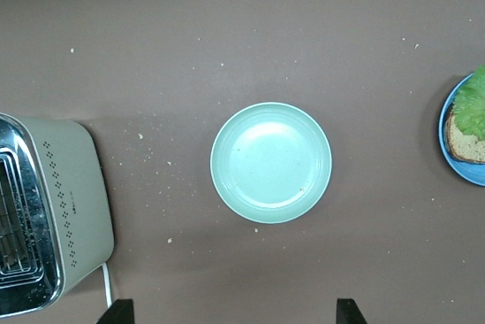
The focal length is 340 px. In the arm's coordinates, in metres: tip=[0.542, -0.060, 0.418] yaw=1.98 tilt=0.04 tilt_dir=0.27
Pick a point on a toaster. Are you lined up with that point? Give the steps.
Toaster: at (41, 223)
Going straight down, the gripper lands at: (253, 180)
Error right in the picture ≈ -0.251 m
Error up in the picture ≈ -0.022 m
Picture right, in the arm's axes = (cos(yaw), sin(yaw)) = (cos(1.98), sin(1.98)) = (-0.398, 0.917)
Picture up, in the arm's axes = (-sin(yaw), cos(yaw)) = (-0.917, -0.398)
Move = error right · picture right + error up · picture up = -0.251 · (-0.398, 0.917) + (-0.022) · (-0.917, -0.398) = (0.120, -0.221) m
Target = tip + move = (0.542, -0.060) + (0.120, -0.221) = (0.662, -0.281) m
Distance to move = √(0.120² + (-0.221)²) = 0.251 m
Lined up (within 0.02 m)? 0.251 ≥ 0.02, so no
